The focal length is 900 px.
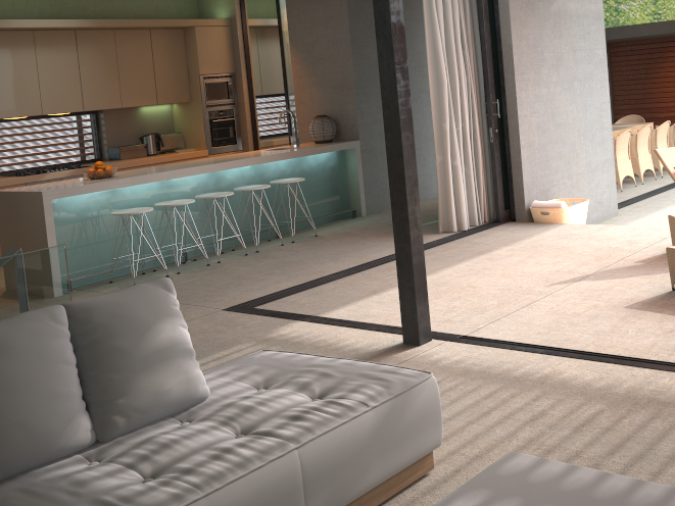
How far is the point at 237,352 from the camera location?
18.3 ft

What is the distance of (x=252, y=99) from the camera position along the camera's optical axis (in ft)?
38.8

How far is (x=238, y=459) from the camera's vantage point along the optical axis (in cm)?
294

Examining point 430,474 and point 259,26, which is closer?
point 430,474

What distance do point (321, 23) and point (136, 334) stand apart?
7.89 m

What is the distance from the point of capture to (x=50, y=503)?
9.06 feet

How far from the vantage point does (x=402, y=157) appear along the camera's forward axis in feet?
16.9

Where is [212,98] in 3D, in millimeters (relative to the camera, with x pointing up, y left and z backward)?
(1986, 1606, -11517)

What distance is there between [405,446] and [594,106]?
7856 millimetres

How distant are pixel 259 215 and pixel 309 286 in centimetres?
201

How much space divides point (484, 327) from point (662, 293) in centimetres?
133

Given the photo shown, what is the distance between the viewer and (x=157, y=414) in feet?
11.1

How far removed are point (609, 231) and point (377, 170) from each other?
3.30 meters

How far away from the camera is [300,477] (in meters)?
3.03

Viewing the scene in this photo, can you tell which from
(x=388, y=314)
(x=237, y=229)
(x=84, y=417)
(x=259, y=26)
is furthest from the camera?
(x=259, y=26)

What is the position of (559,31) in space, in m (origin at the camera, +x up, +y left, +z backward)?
(2.44, -2.45, -9.69)

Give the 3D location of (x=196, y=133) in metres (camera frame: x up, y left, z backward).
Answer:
(1.54, 1.82, -11.58)

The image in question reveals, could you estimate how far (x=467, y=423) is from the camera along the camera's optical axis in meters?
4.11

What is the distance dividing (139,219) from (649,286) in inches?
173

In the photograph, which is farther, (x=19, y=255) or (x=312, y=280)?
(x=312, y=280)

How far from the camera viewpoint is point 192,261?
8.80 meters

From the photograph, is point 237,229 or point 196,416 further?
point 237,229

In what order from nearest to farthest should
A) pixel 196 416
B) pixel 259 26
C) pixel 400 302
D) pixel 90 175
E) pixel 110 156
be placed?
pixel 196 416, pixel 400 302, pixel 90 175, pixel 110 156, pixel 259 26
